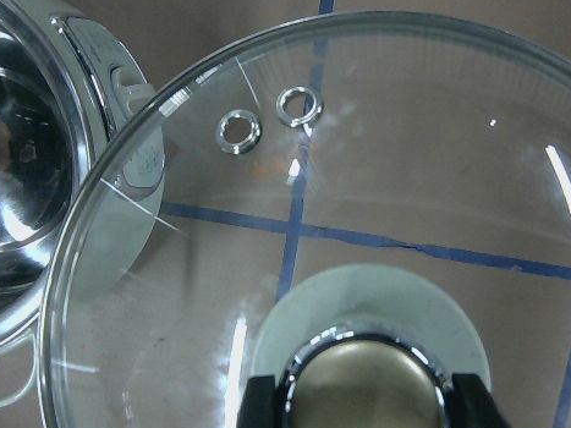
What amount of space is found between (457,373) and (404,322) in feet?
0.068

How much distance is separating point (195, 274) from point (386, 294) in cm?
29.0

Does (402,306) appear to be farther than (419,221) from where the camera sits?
No

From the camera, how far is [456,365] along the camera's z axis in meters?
0.160

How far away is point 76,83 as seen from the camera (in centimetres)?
32.0

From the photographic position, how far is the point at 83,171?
325mm

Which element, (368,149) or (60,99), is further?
(368,149)

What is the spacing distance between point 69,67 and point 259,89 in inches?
5.70

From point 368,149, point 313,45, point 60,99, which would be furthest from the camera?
point 368,149

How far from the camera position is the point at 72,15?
359 mm

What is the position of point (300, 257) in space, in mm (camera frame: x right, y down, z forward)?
(12, 34, 445)

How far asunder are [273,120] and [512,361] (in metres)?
0.307

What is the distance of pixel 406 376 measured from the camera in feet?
0.458

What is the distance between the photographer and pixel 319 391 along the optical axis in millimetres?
143

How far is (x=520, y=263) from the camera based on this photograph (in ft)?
1.403

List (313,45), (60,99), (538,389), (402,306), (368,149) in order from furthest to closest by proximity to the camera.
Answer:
(538,389)
(368,149)
(60,99)
(313,45)
(402,306)

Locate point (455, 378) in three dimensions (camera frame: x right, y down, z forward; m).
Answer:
(0.044, 0.043, 0.146)

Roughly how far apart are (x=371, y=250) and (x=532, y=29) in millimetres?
204

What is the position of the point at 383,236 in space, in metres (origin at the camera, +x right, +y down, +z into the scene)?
(0.076, 0.018, 0.438)

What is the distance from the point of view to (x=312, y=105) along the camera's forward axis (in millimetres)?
247

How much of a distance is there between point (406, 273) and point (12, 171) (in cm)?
34.8

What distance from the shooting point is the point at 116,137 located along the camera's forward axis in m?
0.210

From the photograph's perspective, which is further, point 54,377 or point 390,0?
point 390,0
